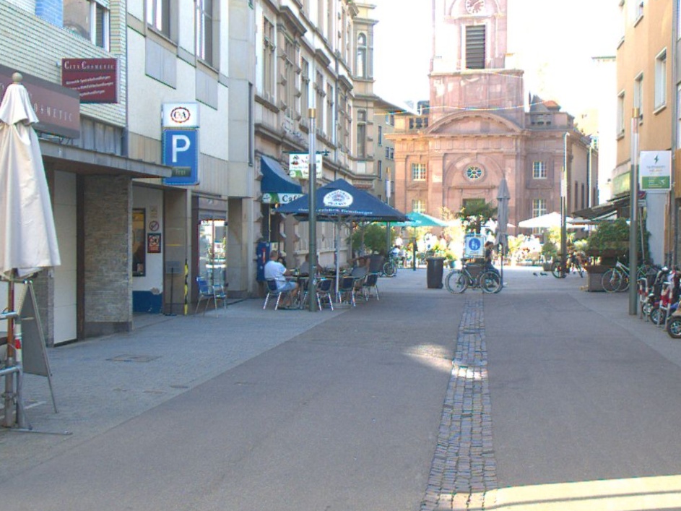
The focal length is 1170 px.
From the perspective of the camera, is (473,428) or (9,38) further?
(9,38)

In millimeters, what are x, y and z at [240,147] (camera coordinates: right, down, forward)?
(-2475, -2572, 29064)

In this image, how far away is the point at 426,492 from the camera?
7556 millimetres

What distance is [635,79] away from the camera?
39.6 metres

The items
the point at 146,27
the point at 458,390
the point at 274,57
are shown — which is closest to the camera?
the point at 458,390

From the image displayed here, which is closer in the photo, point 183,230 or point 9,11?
point 9,11

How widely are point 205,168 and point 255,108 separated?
14.2ft

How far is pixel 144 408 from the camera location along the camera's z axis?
1113cm

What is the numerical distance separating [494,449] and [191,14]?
1732cm

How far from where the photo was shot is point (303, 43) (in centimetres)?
4089

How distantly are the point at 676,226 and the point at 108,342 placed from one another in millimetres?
17937

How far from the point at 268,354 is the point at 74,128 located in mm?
4064

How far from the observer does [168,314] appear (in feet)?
81.2

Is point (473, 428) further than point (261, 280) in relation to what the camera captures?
No

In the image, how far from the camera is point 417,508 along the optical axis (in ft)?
23.4

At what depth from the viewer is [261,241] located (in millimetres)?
32329

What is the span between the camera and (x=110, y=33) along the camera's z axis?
64.7 feet

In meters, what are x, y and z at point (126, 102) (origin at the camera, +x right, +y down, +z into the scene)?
(-3.63, -2.46, 19.91)

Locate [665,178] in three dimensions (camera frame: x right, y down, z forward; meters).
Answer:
(8.67, -1.95, 30.89)

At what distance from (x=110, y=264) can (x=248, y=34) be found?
10.8m

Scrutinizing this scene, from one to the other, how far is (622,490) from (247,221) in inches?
940

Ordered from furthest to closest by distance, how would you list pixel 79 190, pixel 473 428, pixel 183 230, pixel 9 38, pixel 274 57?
pixel 274 57
pixel 183 230
pixel 79 190
pixel 9 38
pixel 473 428

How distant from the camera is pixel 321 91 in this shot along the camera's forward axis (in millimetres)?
45335
